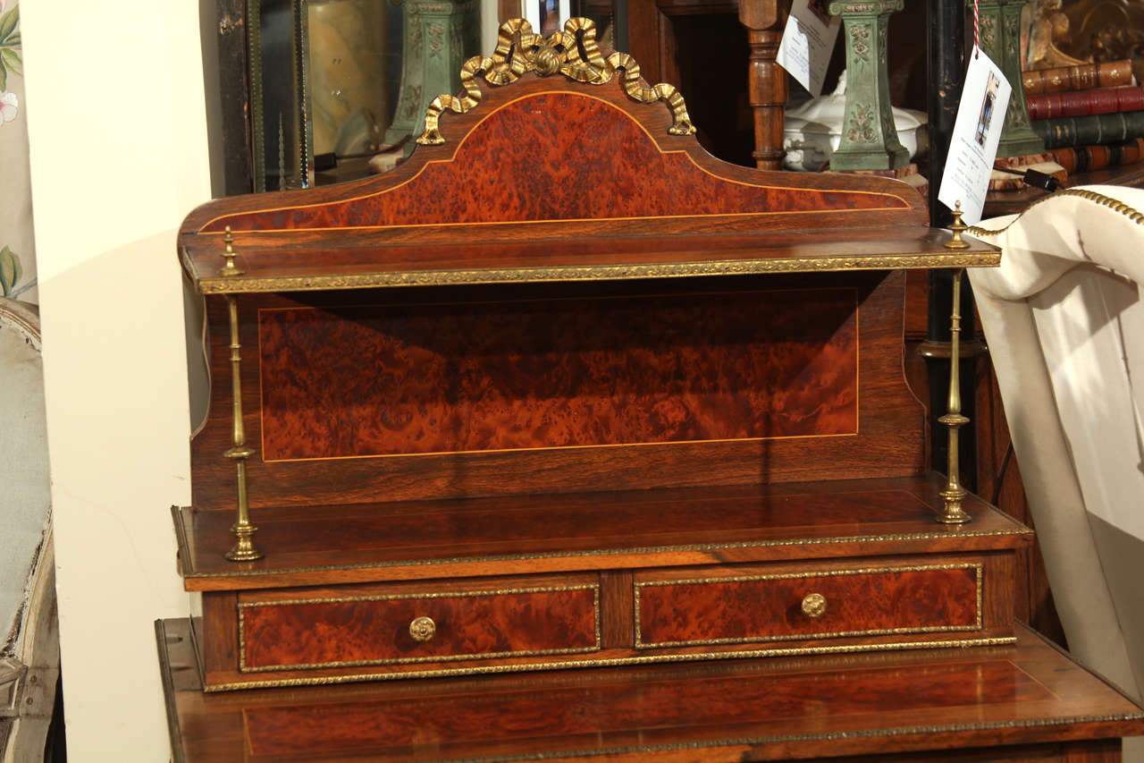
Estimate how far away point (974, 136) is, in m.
3.760
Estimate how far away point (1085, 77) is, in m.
5.537
